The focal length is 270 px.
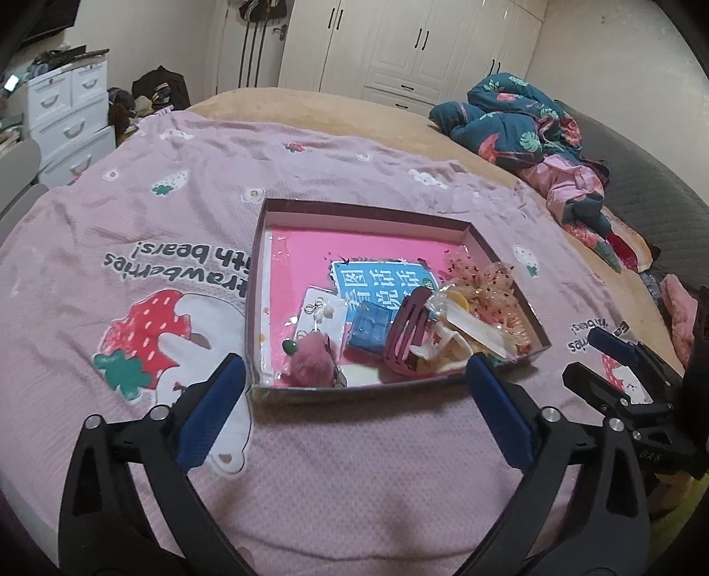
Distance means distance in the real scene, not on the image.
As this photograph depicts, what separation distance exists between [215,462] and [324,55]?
2746 millimetres

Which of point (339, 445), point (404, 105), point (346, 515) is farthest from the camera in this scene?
point (404, 105)

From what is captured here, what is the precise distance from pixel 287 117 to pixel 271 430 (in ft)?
2.905

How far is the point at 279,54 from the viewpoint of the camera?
6.793ft

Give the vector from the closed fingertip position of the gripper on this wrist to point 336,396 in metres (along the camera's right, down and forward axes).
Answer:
(-0.012, 0.043, 0.044)

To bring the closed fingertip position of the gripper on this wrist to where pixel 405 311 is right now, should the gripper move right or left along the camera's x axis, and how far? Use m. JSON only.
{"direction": "right", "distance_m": 0.050}

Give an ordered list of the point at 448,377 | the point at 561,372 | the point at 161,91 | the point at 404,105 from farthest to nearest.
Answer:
the point at 404,105 > the point at 161,91 > the point at 561,372 > the point at 448,377

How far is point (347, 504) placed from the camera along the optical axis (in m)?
0.138

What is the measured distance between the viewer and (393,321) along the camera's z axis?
10.33 inches

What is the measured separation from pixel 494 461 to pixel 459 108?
1.423m

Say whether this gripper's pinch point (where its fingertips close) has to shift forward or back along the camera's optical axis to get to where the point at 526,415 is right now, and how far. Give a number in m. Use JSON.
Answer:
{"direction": "back", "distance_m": 0.065}

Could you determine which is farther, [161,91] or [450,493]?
[161,91]

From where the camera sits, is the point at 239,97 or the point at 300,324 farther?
the point at 239,97

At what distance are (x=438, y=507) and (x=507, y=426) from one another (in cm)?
13.8

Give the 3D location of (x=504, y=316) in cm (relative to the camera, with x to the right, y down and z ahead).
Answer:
(16.8, 3.7, 26.9)

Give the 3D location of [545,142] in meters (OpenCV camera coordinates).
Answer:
(0.839, -0.614, 0.856)

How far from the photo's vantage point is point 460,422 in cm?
20.0

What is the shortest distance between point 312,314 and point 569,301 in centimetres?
43.2

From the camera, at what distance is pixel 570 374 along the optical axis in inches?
4.92

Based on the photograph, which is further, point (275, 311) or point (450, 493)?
point (275, 311)

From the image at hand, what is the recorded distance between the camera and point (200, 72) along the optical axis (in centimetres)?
197.4

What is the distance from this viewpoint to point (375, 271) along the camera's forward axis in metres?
0.306

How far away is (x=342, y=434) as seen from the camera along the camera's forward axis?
0.176 metres

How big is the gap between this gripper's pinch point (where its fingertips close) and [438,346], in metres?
0.095

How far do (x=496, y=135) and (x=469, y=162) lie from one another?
0.321 metres

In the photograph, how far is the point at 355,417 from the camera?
188 millimetres

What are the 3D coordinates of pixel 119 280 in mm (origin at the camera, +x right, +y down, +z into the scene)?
(-247, -2, 209)
